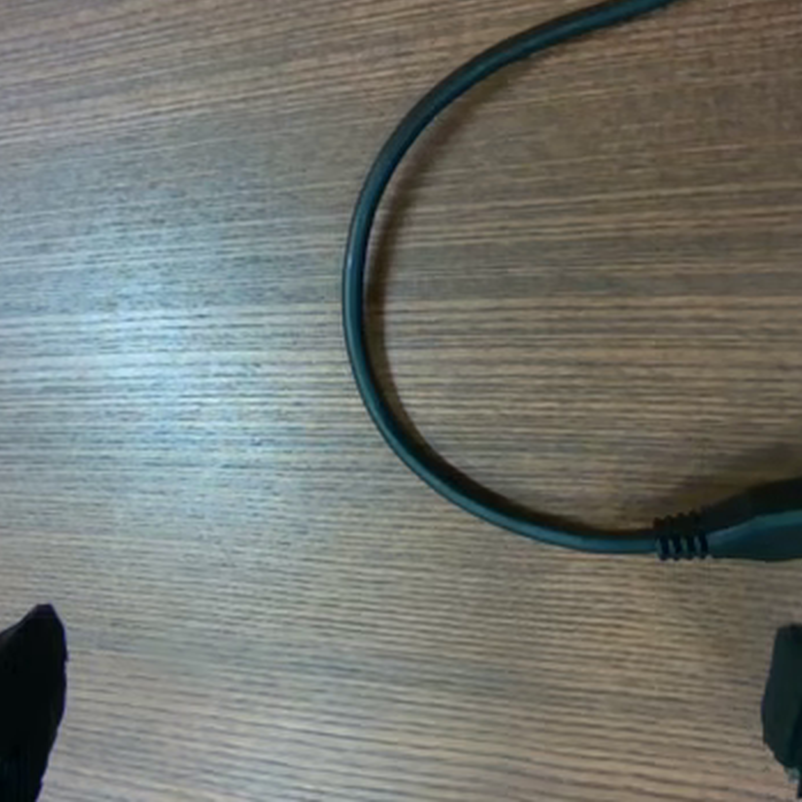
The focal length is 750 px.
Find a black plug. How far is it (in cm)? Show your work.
Location: (793, 518)
Opposite edges: (781, 480), (794, 559)
Size in pixels = sqrt((794 - 781)**2 + (559 - 480)**2) = 80 px
True size ~ 1.7 cm
Distance = focal length * true size / size in pixels = 750 * 1.7 / 80 = 15.9 cm
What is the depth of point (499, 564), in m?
0.19
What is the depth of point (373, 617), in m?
0.20
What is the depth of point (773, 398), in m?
0.17
